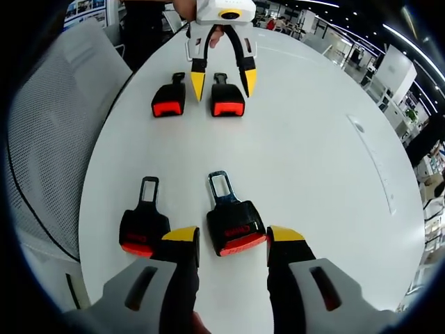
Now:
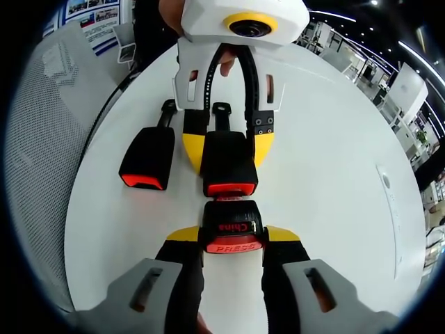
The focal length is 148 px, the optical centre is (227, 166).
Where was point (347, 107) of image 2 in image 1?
[318, 77]
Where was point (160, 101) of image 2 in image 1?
[169, 76]
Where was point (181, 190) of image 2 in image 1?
[192, 116]
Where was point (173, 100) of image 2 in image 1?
[180, 73]
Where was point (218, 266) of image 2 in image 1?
[220, 155]
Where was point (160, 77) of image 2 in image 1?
[164, 62]
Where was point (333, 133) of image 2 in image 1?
[301, 90]
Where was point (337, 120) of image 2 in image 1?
[306, 83]
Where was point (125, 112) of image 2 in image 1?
[142, 84]
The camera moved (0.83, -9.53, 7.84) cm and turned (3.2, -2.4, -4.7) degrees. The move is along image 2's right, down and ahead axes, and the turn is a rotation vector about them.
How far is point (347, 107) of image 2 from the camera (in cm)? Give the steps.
In image 1: (318, 77)
Lens distortion: too large to triangulate
Depth ~ 31.2 cm
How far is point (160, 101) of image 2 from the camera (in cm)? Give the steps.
In image 1: (169, 76)
Lens distortion: too large to triangulate
Depth ~ 21.9 cm
